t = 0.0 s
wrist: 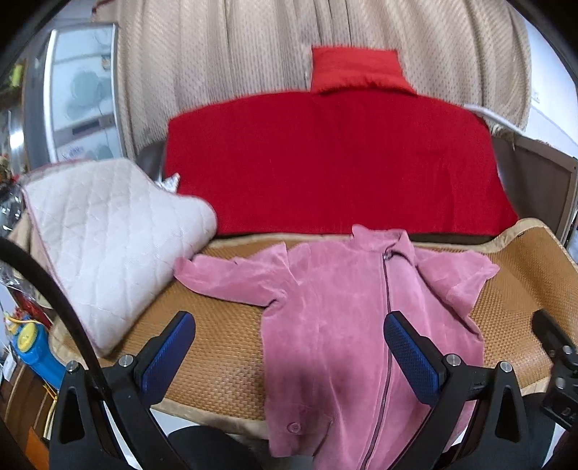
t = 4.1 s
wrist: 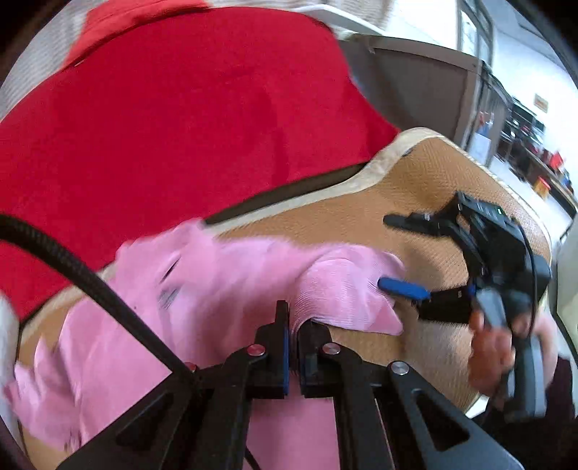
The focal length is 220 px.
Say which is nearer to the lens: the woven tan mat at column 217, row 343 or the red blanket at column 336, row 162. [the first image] woven tan mat
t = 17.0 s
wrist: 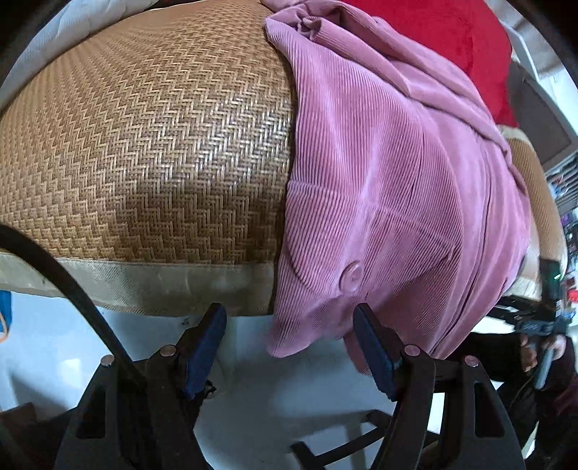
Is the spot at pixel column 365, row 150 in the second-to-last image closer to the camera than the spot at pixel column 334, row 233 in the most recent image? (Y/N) N.
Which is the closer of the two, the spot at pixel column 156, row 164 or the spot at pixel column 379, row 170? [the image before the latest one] spot at pixel column 156, row 164
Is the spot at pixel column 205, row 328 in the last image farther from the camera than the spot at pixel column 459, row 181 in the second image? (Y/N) N.
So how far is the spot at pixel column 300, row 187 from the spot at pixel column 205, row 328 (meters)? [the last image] 0.073
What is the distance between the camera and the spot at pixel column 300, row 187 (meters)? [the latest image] 0.091
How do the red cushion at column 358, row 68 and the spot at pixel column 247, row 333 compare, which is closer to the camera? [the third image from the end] spot at pixel column 247, row 333
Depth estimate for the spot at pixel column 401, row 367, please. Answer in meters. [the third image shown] 0.066
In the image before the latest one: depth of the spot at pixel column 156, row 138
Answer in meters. 0.369
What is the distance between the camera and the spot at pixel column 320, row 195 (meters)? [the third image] 0.089
